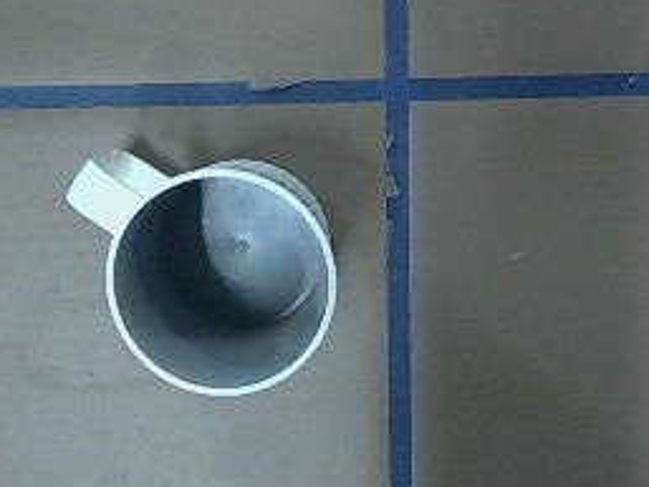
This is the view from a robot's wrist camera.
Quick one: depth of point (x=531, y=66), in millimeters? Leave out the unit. 502
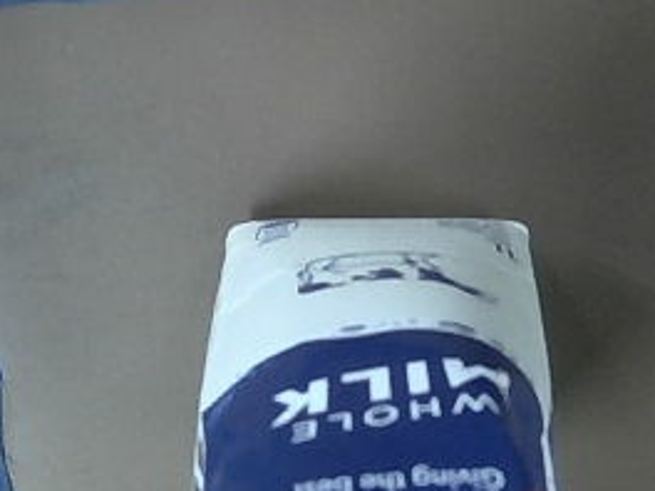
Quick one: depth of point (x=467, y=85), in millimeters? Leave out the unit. 288
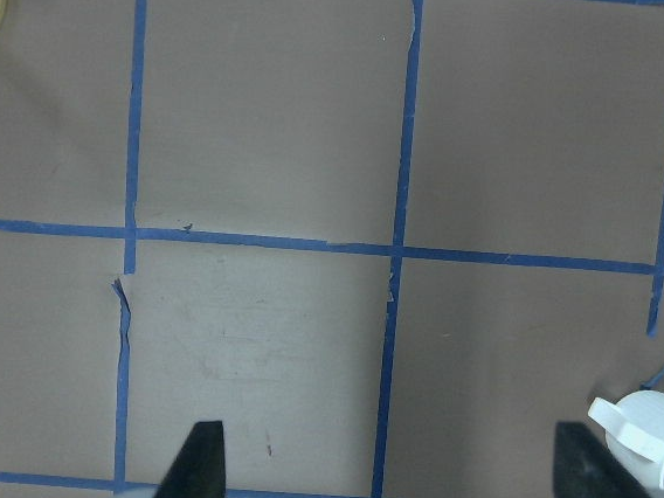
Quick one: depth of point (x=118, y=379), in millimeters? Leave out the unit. 505
